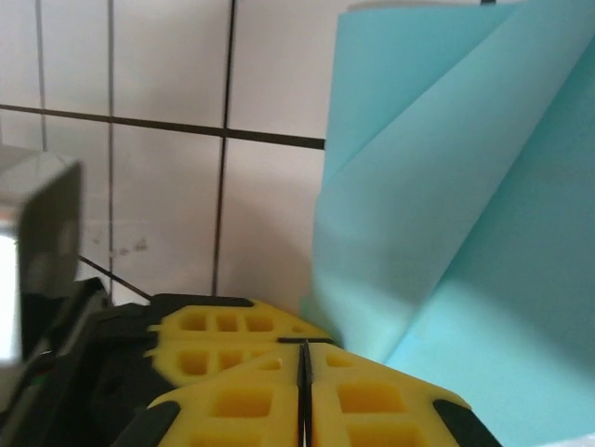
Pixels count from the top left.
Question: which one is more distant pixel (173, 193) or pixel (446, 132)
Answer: Pixel (173, 193), I'd say.

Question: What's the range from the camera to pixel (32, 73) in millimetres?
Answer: Depth: 280 mm.

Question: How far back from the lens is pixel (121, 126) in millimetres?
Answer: The camera is 214 mm from pixel (121, 126).

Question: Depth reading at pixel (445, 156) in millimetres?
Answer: About 111 mm from the camera.

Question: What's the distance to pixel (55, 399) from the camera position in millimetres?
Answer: Estimated at 101 mm.

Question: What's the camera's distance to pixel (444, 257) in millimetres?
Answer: Estimated at 114 mm.

